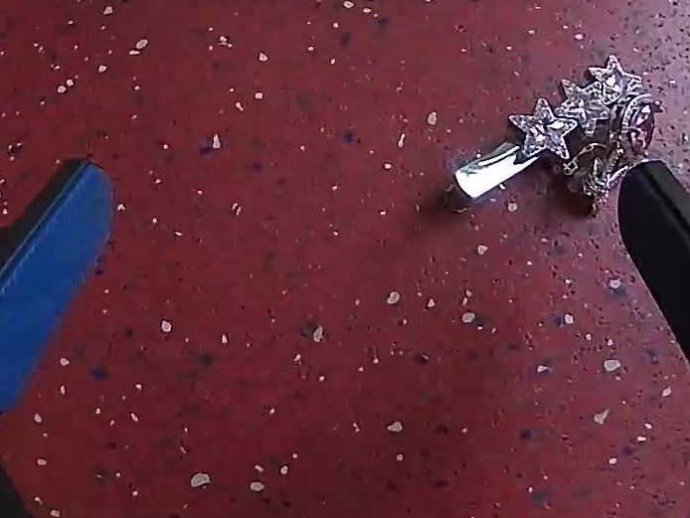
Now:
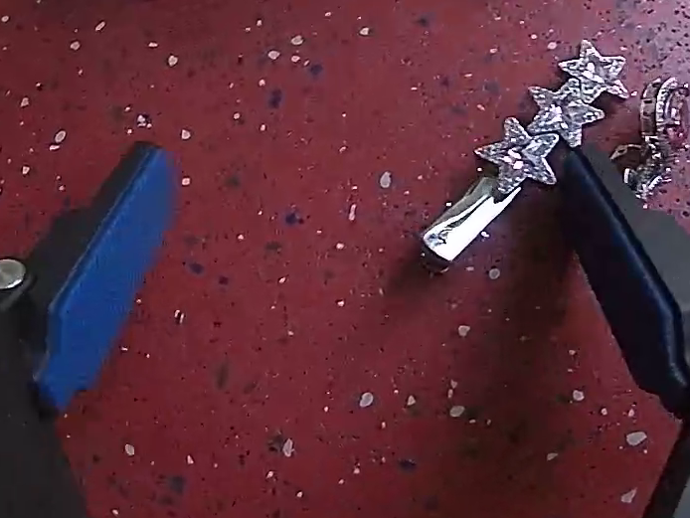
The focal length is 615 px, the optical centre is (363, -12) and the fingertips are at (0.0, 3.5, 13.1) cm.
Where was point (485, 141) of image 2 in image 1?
[517, 106]
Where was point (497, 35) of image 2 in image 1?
[536, 20]
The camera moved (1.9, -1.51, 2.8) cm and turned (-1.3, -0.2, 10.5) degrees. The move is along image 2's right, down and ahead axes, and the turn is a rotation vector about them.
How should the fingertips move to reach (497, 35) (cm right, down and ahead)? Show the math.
In image 1: (536, 20)
Lens distortion: small
With the camera's turn undone = (536, 20) rotated by (1.3, 0.2, -10.5) degrees = (540, -26)
Shift in y = -26 - 35 = -61 px
Pixels from centre = -26 - (-12) = -14 px
Depth = (focal length * move down - pixels from centre * move ahead) / shift = (615 * (-1.51) - (-14) * 2.8) / (-61) = (-928.65 - (-39.2)) / (-61) = -889.45 / (-61) = 14.6 cm
Right of the camera = (x - centre x) * depth / focal length = (497 - 363) * 14.6 / 615 = 3.2 cm
Down from the camera = (y - centre y) * depth / focal length = (35 - (-12)) * 14.6 / 615 = 1.1 cm
From the fingertips = (right, down, depth) - fingertips = (3.2, 1.1, 14.6) - (0.0, 3.5, 13.1) = (3.2, -2.4, 1.5) cm
Between the fingers? no
